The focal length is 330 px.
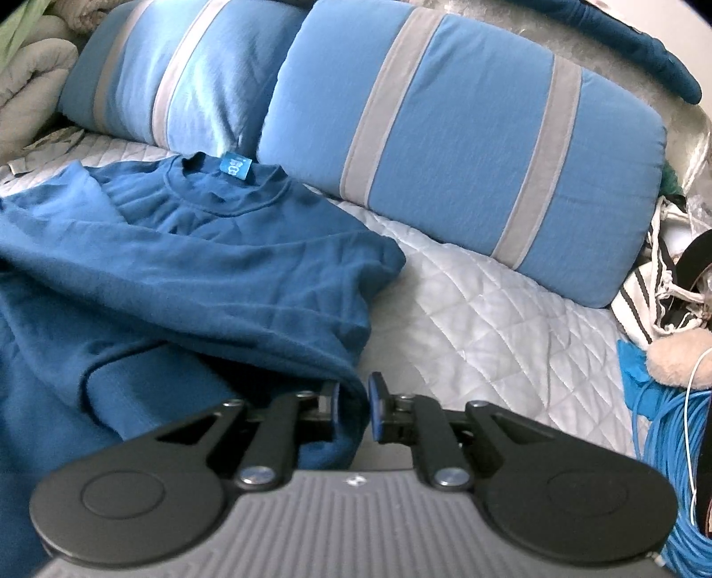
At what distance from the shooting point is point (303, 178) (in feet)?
1.455

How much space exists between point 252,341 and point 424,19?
0.464 m

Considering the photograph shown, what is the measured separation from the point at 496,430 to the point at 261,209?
1.140 feet

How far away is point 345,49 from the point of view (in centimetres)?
35.6

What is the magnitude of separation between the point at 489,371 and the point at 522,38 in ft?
1.452

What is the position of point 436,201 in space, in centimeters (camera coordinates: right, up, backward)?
(10.4, 12.2, -38.8)

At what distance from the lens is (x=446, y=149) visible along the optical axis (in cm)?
36.0

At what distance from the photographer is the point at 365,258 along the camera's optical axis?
0.279 meters

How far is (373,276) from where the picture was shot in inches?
10.67

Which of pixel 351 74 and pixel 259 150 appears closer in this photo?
pixel 351 74

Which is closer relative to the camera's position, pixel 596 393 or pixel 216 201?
pixel 596 393

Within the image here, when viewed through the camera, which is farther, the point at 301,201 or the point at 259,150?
the point at 259,150

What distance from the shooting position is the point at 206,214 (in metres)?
0.333

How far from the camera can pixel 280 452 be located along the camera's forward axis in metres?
0.064

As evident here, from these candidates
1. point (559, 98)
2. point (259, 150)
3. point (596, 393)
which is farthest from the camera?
point (259, 150)

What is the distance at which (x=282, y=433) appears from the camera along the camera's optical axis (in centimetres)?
7.2

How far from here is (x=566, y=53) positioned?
0.339 m

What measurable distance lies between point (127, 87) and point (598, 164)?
30.42 inches

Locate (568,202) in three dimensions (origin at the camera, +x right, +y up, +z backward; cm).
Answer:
(26.6, 12.0, -33.2)

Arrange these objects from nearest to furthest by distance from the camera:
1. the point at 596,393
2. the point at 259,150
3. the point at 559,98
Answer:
the point at 596,393
the point at 559,98
the point at 259,150

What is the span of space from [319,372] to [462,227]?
320 millimetres

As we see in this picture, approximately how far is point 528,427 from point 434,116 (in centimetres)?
38.3

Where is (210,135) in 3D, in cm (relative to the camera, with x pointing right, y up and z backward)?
(-22.1, 25.5, -43.6)
